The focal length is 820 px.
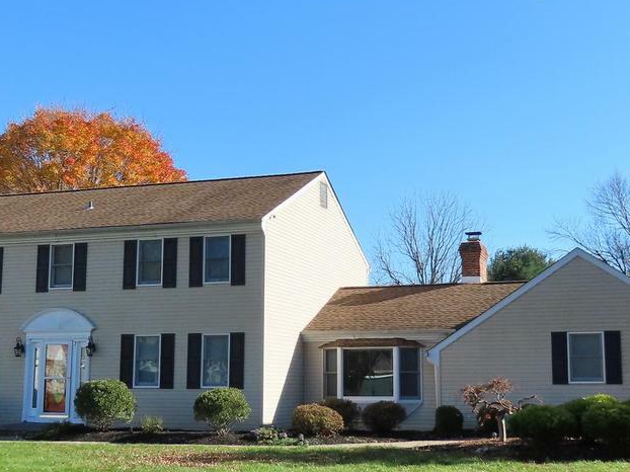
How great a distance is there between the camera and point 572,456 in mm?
14966

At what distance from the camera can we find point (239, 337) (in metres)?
22.4

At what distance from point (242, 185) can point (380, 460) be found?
45.5ft

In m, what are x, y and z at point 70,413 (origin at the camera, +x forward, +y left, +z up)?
(23.34, 6.97, -5.10)

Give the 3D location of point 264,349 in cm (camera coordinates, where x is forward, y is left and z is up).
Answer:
(2202, 134, -310)

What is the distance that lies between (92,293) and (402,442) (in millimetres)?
10587

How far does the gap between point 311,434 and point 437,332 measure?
189 inches

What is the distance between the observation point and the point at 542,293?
20.8m

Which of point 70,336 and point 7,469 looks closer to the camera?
point 7,469

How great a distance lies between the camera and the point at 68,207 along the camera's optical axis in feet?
88.1

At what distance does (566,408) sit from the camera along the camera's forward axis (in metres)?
15.6

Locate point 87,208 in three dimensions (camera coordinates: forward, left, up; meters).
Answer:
(26.33, 7.25, 0.86)

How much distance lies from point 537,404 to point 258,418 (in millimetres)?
8122

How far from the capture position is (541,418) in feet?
49.5

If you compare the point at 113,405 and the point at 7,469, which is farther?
the point at 113,405

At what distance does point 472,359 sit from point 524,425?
19.0 ft

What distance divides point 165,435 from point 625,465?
1175 centimetres

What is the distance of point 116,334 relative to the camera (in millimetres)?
23571

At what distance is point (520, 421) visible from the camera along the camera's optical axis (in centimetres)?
1535

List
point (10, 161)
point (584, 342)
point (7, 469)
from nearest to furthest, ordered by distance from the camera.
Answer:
point (7, 469), point (584, 342), point (10, 161)

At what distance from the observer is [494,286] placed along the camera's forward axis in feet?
82.8

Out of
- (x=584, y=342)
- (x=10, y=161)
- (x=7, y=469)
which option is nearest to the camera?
(x=7, y=469)
